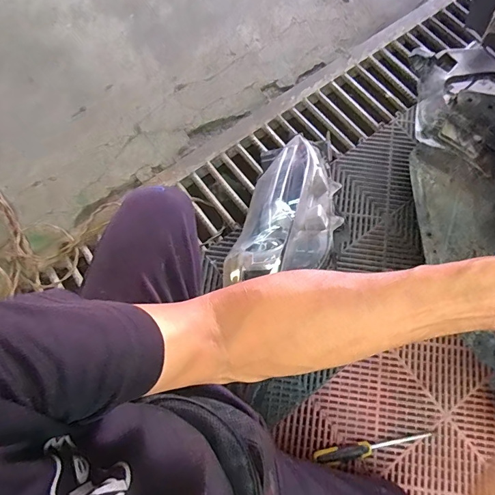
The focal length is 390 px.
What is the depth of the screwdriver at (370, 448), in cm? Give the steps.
Opposite edges: (312, 459), (431, 435)
Real size parallel to the image plane ≈ 23.5 cm
Apparent size = √((431 − 312)² + (459 − 435)²) = 121 px
Depth = focal length × real size / apparent size = 390 × 23.5 / 121 = 75.7 cm
